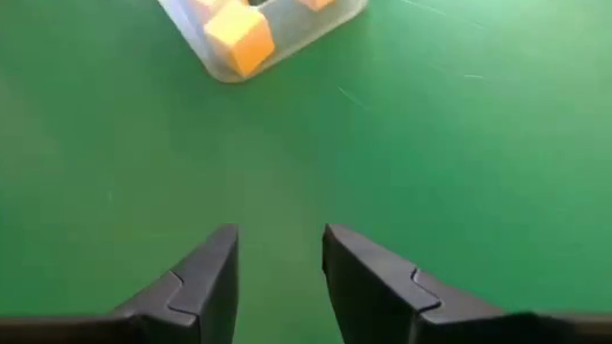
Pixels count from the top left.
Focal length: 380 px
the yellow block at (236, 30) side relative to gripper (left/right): Left.
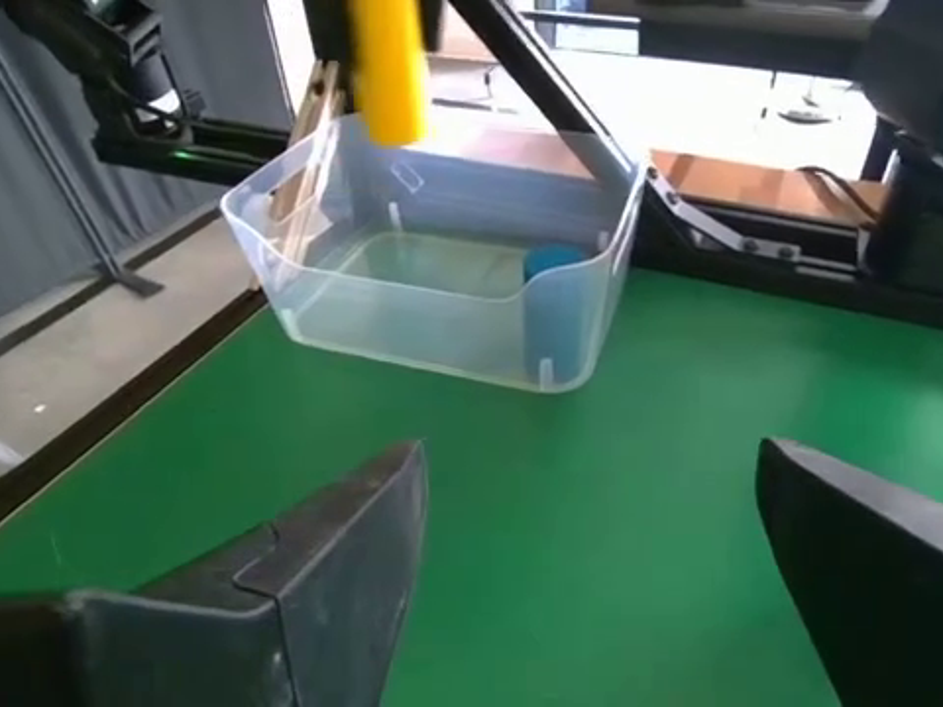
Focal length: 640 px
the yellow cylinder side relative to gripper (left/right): Left.
